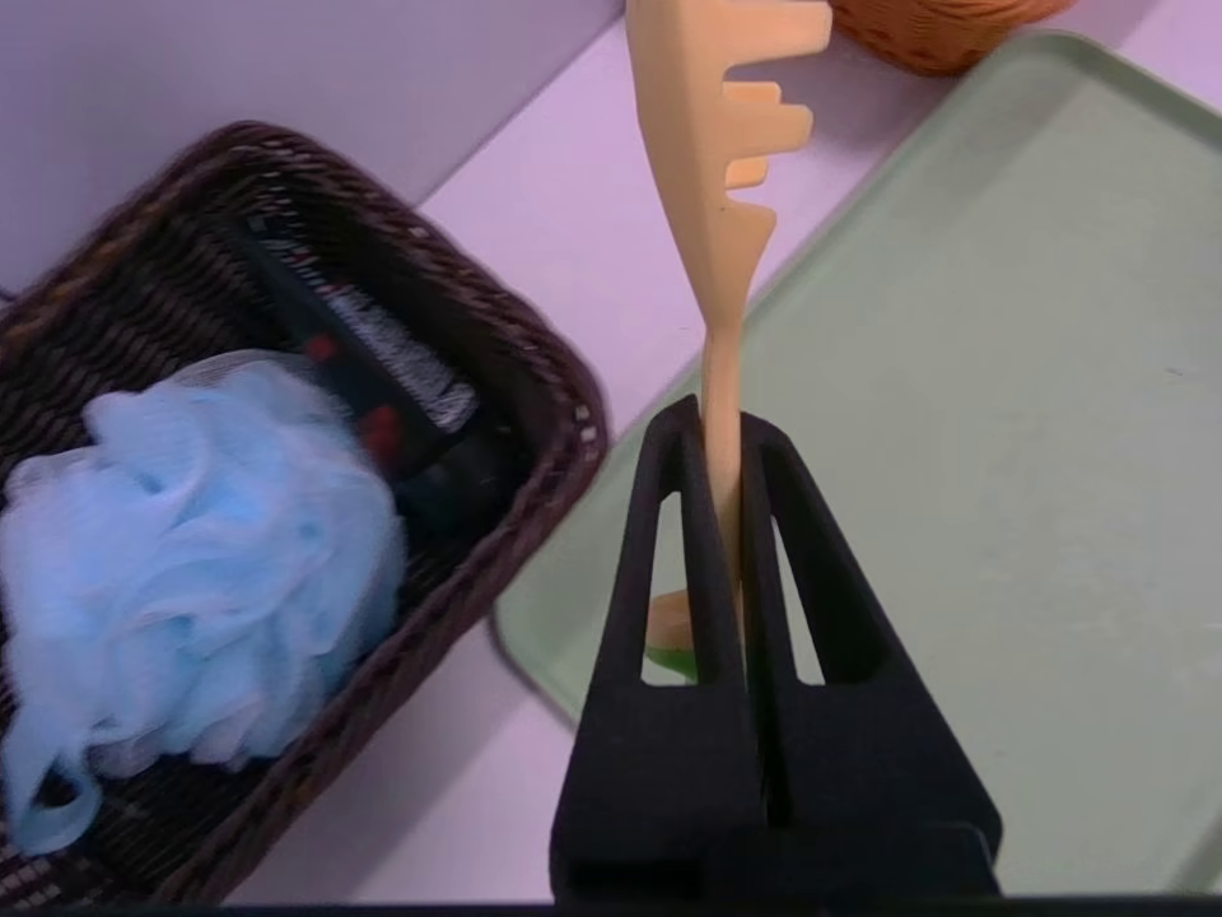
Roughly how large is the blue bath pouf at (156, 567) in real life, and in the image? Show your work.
Physical size: about 12.9 cm
Edge pixels: (86, 405), (243, 766)
Size in the image = sqrt((243 - 86)^2 + (766 - 405)^2) = 394 px
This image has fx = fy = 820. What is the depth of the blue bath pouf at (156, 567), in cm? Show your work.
Distance = focal length * physical size / size in the image = 820 * 12.9 / 394 = 26.8 cm
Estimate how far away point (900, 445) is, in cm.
34.6
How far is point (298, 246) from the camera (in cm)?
33.1
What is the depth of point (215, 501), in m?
0.26
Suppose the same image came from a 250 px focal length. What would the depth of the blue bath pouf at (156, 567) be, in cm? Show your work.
Distance = focal length * physical size / size in the image = 250 * 12.9 / 394 = 8.2 cm
